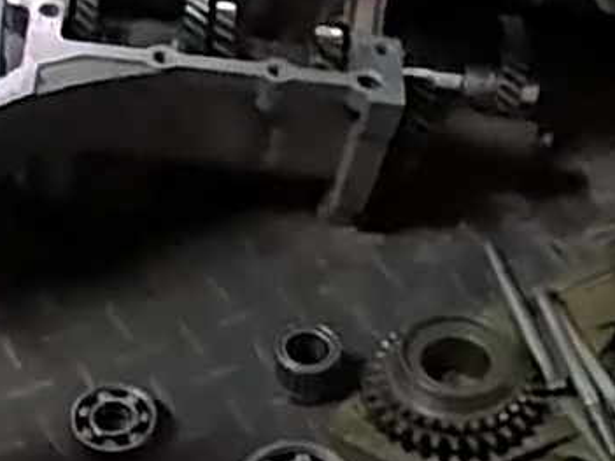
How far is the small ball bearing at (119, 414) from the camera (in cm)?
53.0
